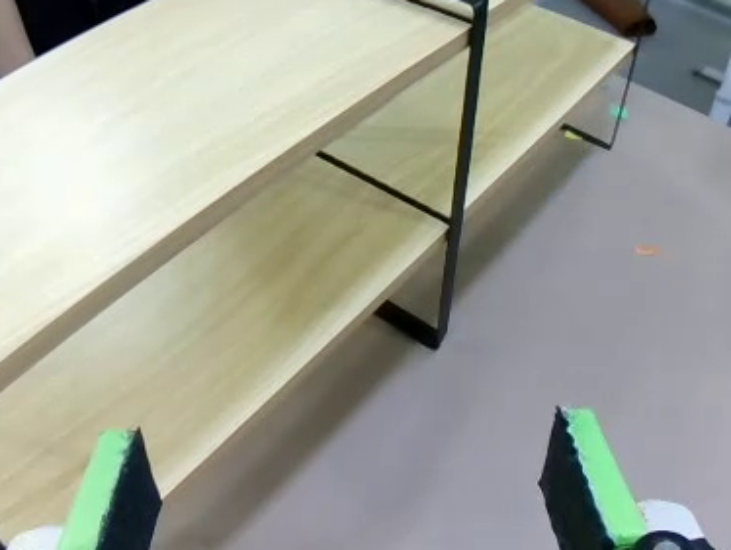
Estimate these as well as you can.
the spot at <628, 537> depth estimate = 102 mm
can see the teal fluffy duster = no
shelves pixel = <171, 134>
